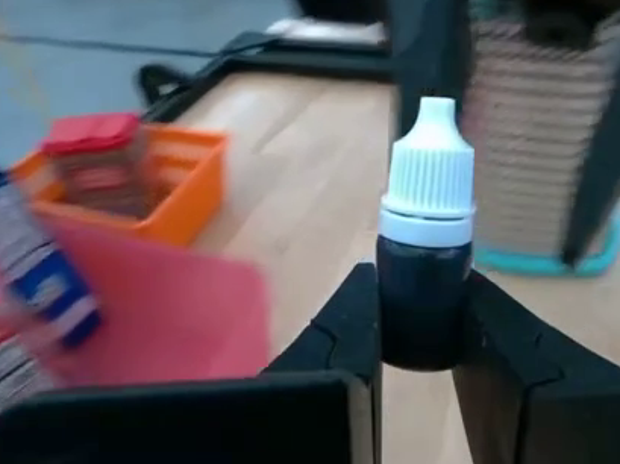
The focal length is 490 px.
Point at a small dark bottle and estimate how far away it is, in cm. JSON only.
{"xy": [423, 249], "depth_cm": 8.2}
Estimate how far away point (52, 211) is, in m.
0.32
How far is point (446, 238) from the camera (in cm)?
8.2
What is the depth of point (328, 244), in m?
0.37
